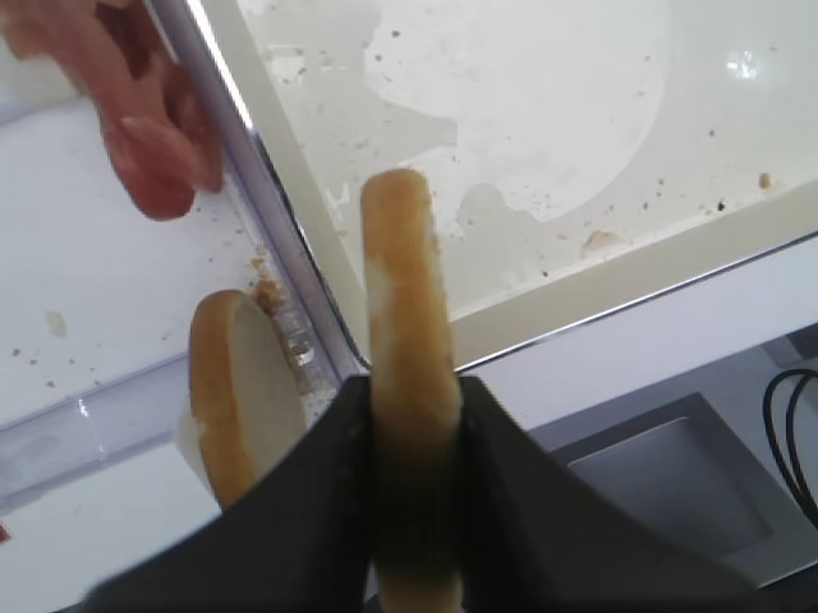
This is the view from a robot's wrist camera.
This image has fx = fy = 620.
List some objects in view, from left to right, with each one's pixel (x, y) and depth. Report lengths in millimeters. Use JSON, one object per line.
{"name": "clear plastic tray", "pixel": [100, 298], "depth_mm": 245}
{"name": "white cutting board", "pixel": [555, 141], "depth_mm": 242}

